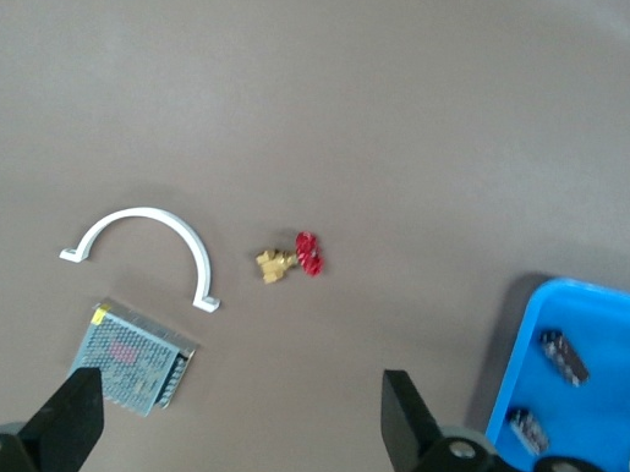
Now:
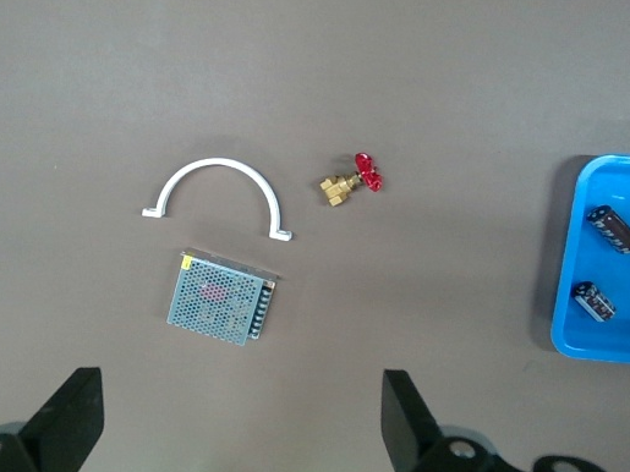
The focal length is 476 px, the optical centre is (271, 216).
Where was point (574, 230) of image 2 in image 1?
[519, 350]
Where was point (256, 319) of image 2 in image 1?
[166, 387]
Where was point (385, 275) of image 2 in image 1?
[313, 364]
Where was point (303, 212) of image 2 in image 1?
[235, 282]
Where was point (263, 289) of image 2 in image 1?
[178, 357]
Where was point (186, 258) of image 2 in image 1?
[99, 312]
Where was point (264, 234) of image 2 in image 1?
[190, 298]
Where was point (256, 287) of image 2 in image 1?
[170, 355]
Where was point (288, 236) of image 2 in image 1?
[214, 305]
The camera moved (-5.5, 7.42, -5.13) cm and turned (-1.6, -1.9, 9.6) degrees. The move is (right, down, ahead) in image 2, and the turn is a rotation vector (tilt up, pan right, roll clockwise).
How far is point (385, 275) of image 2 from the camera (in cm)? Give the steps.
Match in image 1: (313, 364)
Lens distortion: small
With the camera's turn undone = (313, 364) rotated by (1.6, 1.9, -9.6) degrees = (351, 340)
Disparity in y = 340 - 275 = 65 px
Pixels from centre = 340 - 216 = 124 px
Depth = (focal length * move down - pixels from centre * move ahead) / disparity = (476 * 7.42 - 124 * (-5.13)) / 65 = (3531.92 - (-636.12)) / 65 = 4168.04 / 65 = 64.1 cm
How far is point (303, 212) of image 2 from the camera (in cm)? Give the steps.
Match in image 1: (235, 282)
Lens distortion: small
With the camera's turn undone = (235, 282) rotated by (1.6, 1.9, -9.6) degrees = (261, 272)
Disparity in y = 272 - 212 = 60 px
Pixels from centre = 272 - 216 = 56 px
Depth = (focal length * move down - pixels from centre * move ahead) / disparity = (476 * 7.42 - 56 * (-5.13)) / 60 = (3531.92 - (-287.28)) / 60 = 3819.2 / 60 = 63.7 cm
